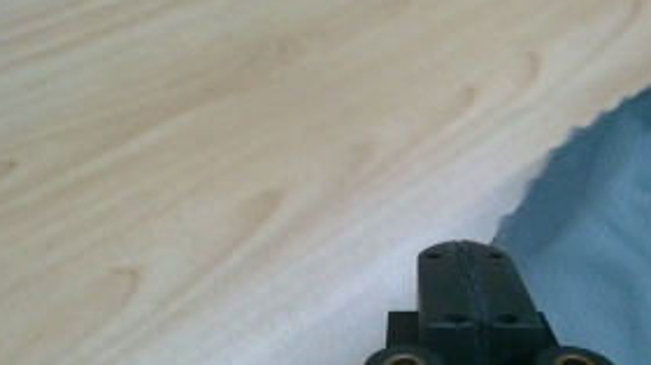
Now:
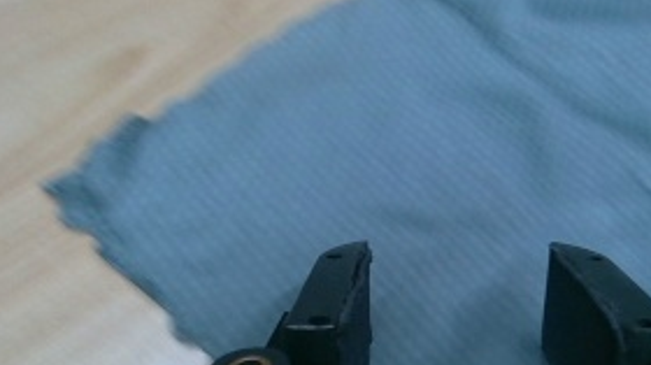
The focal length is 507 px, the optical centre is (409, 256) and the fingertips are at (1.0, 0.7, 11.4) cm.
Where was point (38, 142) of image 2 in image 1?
[192, 280]
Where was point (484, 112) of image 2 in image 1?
[590, 286]
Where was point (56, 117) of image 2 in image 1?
[208, 255]
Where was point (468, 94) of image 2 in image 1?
[577, 265]
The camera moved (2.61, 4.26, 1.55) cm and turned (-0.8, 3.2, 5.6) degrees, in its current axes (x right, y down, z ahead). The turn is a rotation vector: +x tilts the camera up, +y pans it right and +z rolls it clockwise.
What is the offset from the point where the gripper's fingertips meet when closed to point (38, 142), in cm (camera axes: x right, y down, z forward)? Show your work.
Match in image 1: (192, 280)
Lens distortion: small
Corrected for the turn = (192, 280) rotated by (0.8, -3.2, -5.6) degrees = (161, 296)
Parallax in y = 296 - 142 = 154 px
Pixels from centre = 296 - 256 = 40 px
Depth = (focal length * move down - pixels from centre * move ahead) / parallax = (507 * 4.26 - 40 * 1.55) / 154 = (2159.82 - 62) / 154 = 2097.82 / 154 = 13.6 cm
Right of the camera: about -10.1 cm
Down from the camera: about -3.1 cm
Offset = (right, down, depth) - fingertips = (-10.1, -3.1, 13.6) - (1.0, 0.7, 11.4) = (-11.1, -3.8, 2.2) cm
If I closed now, would that point be between the fingertips? no
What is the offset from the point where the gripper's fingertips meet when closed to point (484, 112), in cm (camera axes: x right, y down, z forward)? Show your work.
Match in image 1: (590, 286)
Lens distortion: small
Corrected for the turn = (590, 286) rotated by (0.8, -3.2, -5.6) degrees = (560, 262)
Parallax in y = 262 - 112 = 150 px
Pixels from centre = 262 - 256 = 6 px
Depth = (focal length * move down - pixels from centre * move ahead) / parallax = (507 * 4.26 - 6 * 1.55) / 150 = (2159.82 - 9.3) / 150 = 2150.52 / 150 = 14.3 cm
Right of the camera = (x - centre x) * depth / focal length = (484 - 409) * 14.3 / 507 = 2.1 cm
Down from the camera = (y - centre y) * depth / focal length = (112 - 256) * 14.3 / 507 = -4.1 cm
Offset = (right, down, depth) - fingertips = (2.1, -4.1, 14.3) - (1.0, 0.7, 11.4) = (1.1, -4.8, 2.9) cm
If I closed now, would that point be between the fingertips? no
